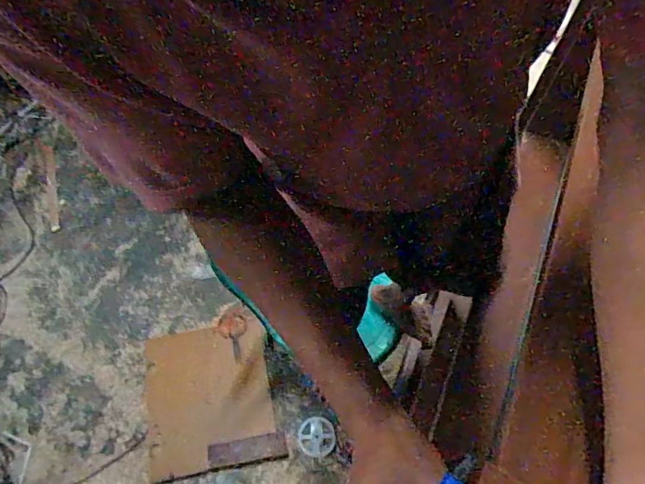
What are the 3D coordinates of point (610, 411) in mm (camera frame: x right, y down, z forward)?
(183, 108, 299)

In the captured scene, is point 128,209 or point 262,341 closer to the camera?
point 262,341

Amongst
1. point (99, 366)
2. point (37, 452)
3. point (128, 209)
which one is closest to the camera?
point (37, 452)

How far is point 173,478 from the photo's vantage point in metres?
1.392

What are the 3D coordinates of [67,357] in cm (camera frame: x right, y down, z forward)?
(-85.0, 38.5, 156.3)

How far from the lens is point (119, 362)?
1.582m

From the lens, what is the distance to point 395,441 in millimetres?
333

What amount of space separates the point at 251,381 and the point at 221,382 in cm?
10.2

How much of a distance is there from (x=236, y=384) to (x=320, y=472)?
1.280 feet

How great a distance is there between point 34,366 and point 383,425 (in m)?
1.561

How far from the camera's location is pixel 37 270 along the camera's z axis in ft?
5.568

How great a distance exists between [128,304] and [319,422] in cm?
79.4

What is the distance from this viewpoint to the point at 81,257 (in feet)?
5.757

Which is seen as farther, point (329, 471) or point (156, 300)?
point (156, 300)

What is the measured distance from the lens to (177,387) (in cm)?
157.6

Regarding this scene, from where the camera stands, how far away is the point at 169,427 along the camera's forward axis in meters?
1.489

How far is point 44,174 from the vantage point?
6.252 ft

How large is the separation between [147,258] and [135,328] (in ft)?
0.877

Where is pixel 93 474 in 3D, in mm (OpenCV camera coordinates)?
(-697, 708, 1429)

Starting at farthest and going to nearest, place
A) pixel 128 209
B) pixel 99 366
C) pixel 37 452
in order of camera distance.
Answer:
pixel 128 209
pixel 99 366
pixel 37 452

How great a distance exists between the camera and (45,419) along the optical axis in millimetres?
1460

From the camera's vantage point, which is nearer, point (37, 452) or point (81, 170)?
point (37, 452)

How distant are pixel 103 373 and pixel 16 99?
120.3cm
